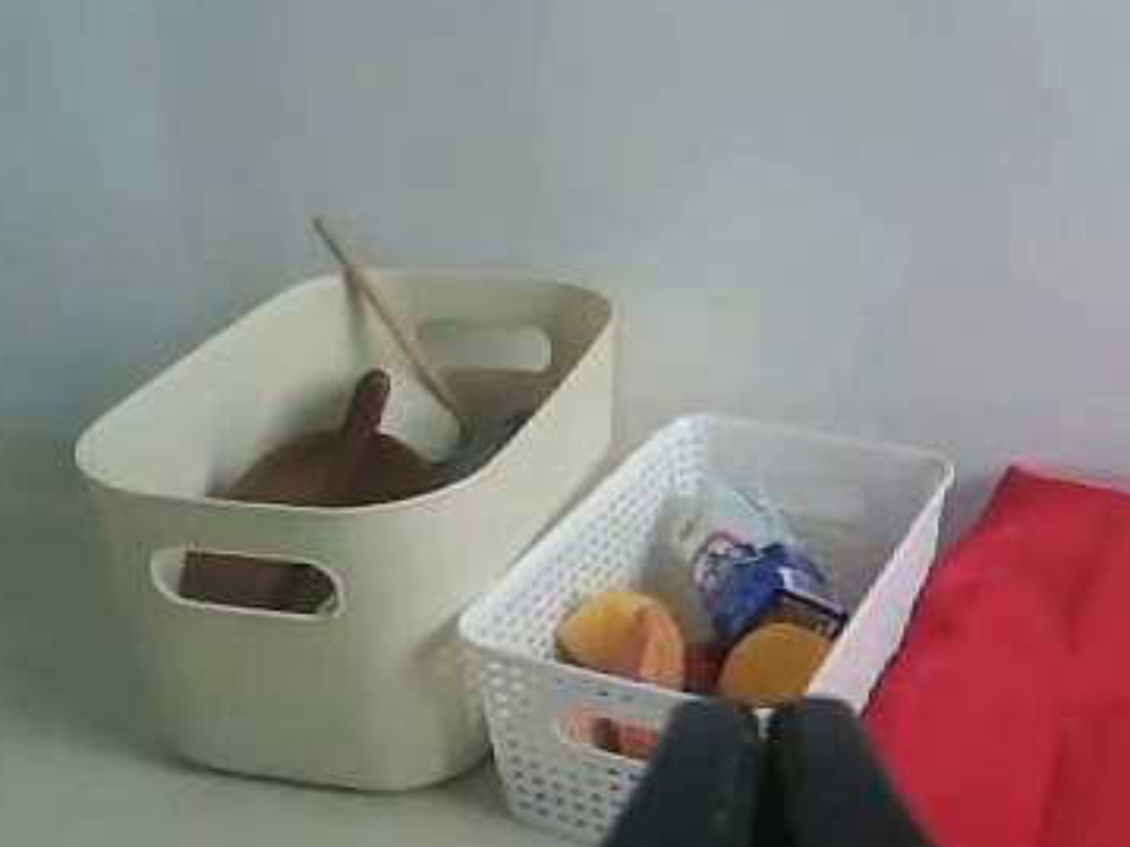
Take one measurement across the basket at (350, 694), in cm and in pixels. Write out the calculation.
Real size ≈ 17.1 cm
Edges: (105, 530), (539, 530)
Size in the image = 539 − 105 = 434 px
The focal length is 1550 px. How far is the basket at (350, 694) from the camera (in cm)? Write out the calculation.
Depth = focal length × real size / size in the image = 1550 × 17.1 / 434 = 61.1 cm
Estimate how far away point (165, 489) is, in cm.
69.6
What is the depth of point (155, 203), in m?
0.86
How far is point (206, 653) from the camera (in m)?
0.63
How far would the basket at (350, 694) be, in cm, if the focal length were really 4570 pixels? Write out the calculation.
Depth = focal length × real size / size in the image = 4570 × 17.1 / 434 = 180.1 cm
